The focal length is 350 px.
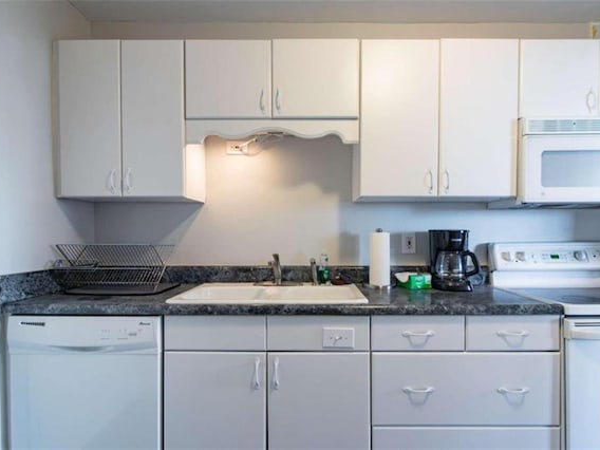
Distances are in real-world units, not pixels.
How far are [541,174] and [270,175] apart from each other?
1.37 meters

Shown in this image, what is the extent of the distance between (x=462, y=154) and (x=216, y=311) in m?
1.35

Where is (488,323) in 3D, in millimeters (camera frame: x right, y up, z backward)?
(775, -406, -1429)

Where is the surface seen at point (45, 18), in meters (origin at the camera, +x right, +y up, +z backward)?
(-1.20, 0.98, -1.68)

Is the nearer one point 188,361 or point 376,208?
point 188,361

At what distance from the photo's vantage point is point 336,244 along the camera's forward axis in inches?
79.8

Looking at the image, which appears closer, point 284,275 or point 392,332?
point 392,332

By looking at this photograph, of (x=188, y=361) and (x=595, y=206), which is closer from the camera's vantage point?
(x=188, y=361)

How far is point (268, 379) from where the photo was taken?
4.68 feet

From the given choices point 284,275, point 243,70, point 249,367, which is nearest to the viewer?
point 249,367

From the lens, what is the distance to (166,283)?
195cm

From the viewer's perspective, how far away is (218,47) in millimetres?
1688

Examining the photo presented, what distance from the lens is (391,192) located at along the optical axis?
170 cm

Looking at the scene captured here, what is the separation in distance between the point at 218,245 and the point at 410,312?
1134 millimetres

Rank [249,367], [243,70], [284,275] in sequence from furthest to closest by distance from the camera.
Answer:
[284,275], [243,70], [249,367]

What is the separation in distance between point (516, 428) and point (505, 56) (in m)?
1.66

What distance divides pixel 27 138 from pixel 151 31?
92 centimetres

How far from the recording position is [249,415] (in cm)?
143

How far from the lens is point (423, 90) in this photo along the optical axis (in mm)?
1679

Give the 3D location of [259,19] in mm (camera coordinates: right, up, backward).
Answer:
(-227, 1149, -1965)

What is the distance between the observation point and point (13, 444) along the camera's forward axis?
145 cm

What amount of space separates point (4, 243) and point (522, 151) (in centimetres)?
231

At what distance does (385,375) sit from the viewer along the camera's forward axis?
56.1 inches
